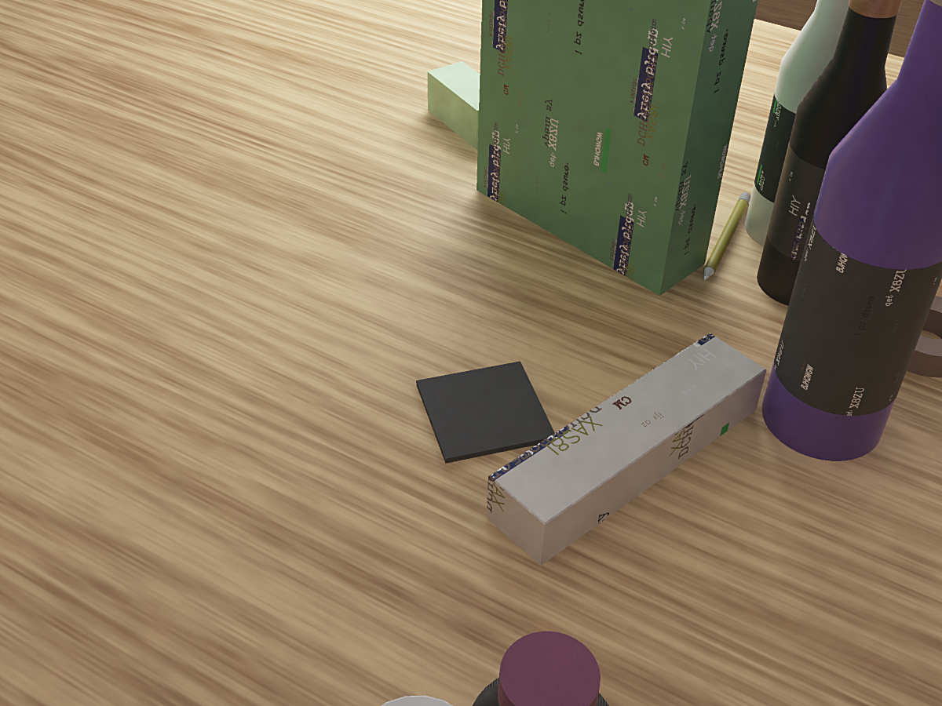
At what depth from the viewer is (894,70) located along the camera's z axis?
1077 millimetres

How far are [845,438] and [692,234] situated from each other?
193mm

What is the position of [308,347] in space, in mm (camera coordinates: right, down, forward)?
(-110, -3, 769)

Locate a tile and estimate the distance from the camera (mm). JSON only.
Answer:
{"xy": [483, 411], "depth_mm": 721}

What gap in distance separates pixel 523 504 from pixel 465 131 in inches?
17.13

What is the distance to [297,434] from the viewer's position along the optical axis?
709 mm

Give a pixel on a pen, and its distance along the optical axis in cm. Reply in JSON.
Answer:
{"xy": [726, 235], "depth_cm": 86.0}

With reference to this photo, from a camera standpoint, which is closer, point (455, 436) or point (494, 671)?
point (494, 671)

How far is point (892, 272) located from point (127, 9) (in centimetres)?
83.8

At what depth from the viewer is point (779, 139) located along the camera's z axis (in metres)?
0.808

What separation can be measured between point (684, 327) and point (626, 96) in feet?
0.539

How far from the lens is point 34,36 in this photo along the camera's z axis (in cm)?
109.1

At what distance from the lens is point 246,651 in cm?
59.3

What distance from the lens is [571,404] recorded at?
2.408 ft

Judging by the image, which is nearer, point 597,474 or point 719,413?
point 597,474

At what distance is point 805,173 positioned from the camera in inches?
29.38

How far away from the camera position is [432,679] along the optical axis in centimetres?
58.3

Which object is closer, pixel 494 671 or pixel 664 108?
pixel 494 671

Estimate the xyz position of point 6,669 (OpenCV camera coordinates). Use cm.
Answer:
(-23.8, 16.2, 58.2)
